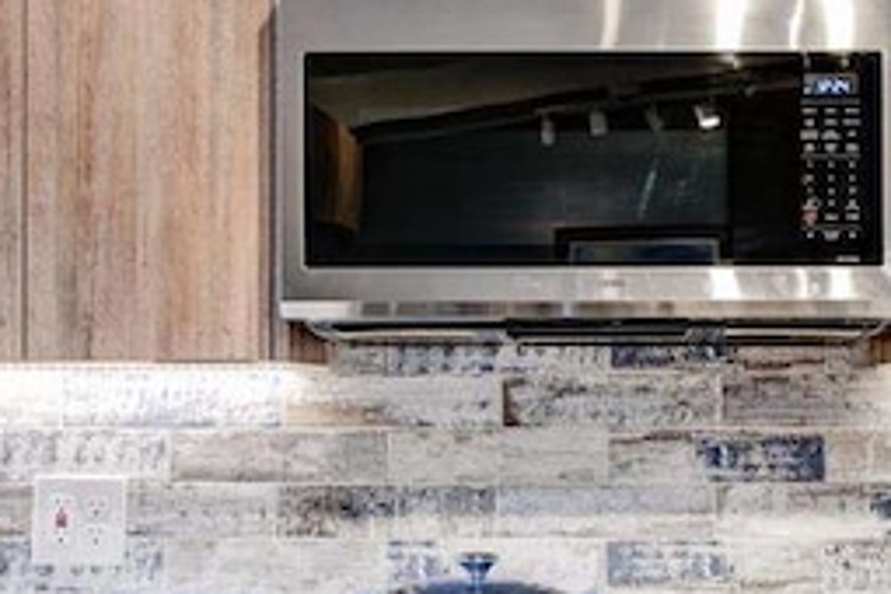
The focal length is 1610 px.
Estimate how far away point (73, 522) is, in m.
2.44
